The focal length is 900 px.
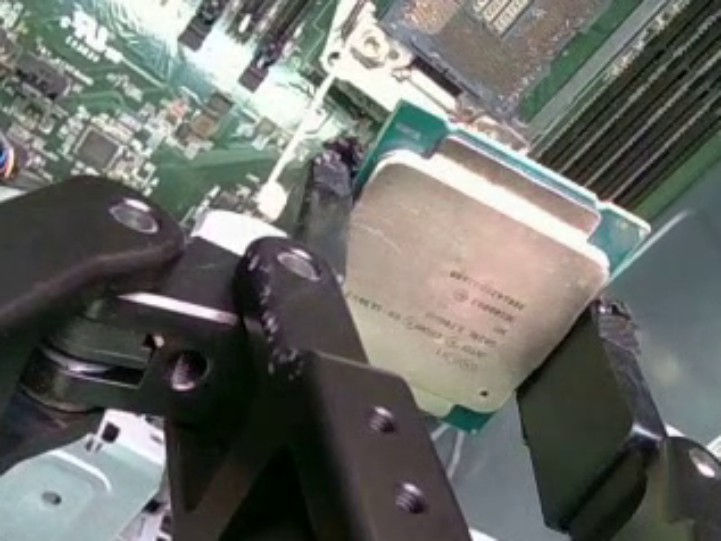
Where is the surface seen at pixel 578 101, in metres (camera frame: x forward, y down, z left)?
(0.288, -0.054, -0.070)

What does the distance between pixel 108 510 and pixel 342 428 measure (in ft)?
0.725

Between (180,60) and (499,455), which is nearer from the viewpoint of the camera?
(180,60)

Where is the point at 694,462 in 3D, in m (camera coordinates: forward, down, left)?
(0.119, 0.026, -0.045)

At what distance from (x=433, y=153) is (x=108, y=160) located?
194mm

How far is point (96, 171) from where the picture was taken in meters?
0.311

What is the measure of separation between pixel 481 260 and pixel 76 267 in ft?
0.228

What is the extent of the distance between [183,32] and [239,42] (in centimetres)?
1.8

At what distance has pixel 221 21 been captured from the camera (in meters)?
0.280

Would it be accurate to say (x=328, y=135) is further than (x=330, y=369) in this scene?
Yes

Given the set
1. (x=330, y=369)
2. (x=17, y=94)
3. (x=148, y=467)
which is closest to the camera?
(x=330, y=369)

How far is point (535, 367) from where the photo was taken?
0.155 metres

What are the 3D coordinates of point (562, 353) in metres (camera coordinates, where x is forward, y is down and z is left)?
(0.150, 0.014, -0.034)

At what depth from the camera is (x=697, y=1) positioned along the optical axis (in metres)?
0.270

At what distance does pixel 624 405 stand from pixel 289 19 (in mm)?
185

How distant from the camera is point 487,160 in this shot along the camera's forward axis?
0.143m

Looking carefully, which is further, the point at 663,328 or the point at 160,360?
the point at 663,328

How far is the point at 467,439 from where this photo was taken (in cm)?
33.5

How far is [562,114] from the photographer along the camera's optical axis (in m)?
0.291

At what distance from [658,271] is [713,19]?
0.263ft

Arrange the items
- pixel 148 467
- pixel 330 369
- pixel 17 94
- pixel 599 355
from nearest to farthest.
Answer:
pixel 330 369
pixel 599 355
pixel 148 467
pixel 17 94

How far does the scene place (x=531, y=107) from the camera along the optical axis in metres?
0.289

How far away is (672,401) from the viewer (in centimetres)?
25.1
